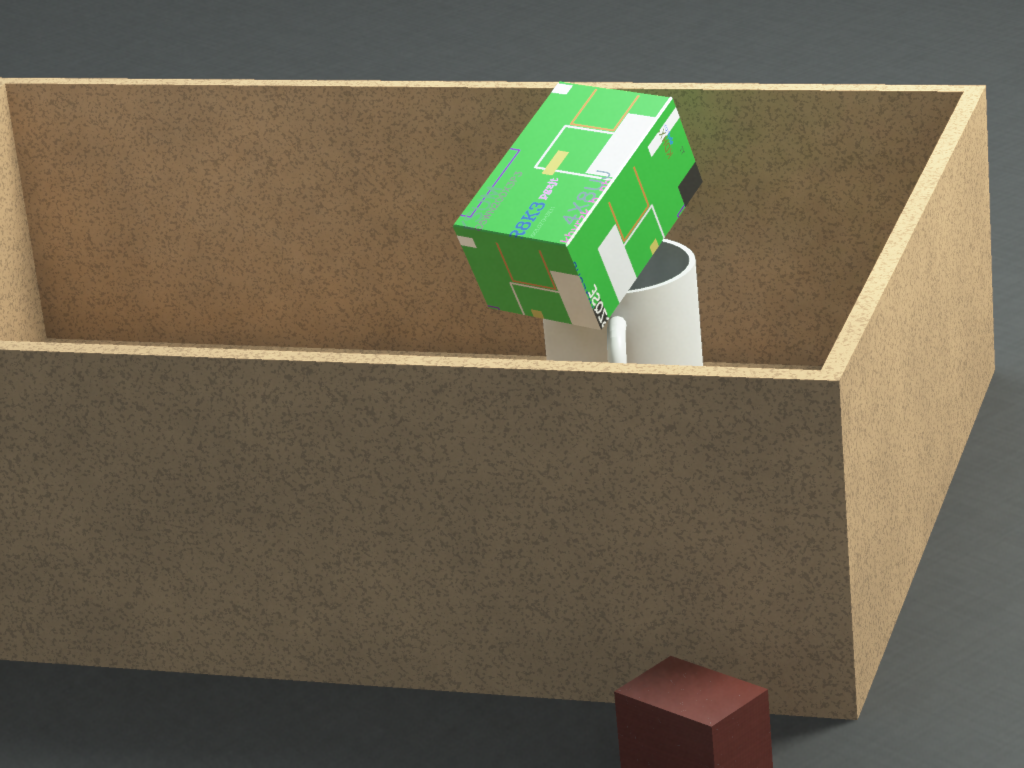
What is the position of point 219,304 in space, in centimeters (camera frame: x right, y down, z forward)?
(-17.8, -4.8, 189.6)

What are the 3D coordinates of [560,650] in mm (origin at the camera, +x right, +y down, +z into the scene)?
(23, 125, 1460)

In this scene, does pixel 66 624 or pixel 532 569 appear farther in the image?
pixel 66 624

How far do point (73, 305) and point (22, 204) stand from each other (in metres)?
0.07

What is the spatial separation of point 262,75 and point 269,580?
983 millimetres

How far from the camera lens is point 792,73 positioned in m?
2.30

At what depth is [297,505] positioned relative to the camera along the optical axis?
1470 mm

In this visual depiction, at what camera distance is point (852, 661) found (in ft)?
4.65

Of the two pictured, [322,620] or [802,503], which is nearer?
[802,503]

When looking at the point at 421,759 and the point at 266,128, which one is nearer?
the point at 421,759

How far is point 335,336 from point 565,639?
469 mm

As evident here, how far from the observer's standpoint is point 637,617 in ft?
4.72

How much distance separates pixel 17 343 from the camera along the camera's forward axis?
4.883 feet

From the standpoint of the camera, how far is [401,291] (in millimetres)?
1855

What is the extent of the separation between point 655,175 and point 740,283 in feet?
0.46

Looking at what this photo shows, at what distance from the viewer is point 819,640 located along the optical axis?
1.42m

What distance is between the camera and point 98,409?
1.48 m
